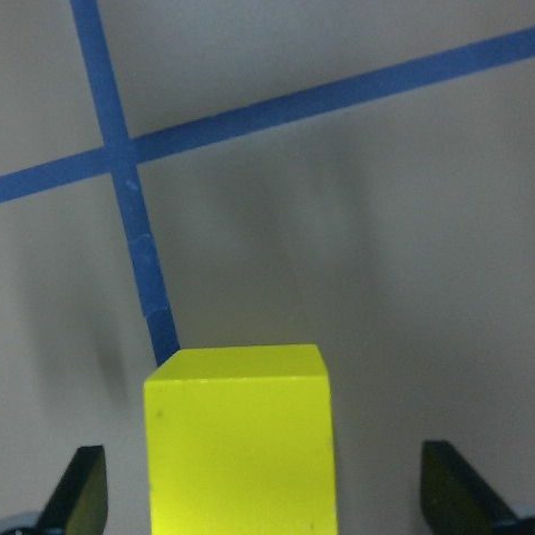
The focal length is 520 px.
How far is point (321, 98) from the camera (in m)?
0.181
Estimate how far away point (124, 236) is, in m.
0.190
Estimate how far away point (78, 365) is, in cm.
19.2
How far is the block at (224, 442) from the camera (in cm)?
13.8
